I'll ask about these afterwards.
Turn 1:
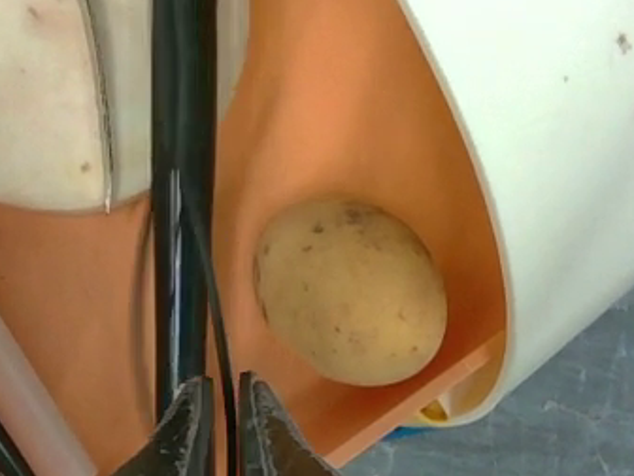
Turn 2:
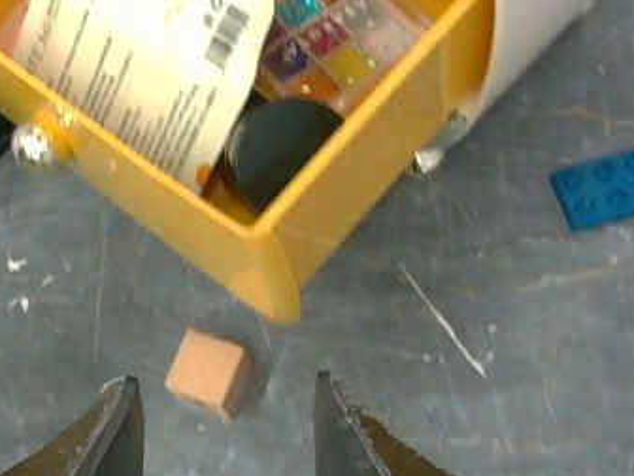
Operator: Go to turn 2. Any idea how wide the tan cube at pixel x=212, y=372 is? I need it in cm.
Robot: approx. 3.7 cm
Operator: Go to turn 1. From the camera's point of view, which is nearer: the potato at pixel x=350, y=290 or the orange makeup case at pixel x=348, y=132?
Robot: the potato
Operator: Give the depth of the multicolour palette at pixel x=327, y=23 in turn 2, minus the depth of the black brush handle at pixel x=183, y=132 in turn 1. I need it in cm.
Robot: 16.8 cm
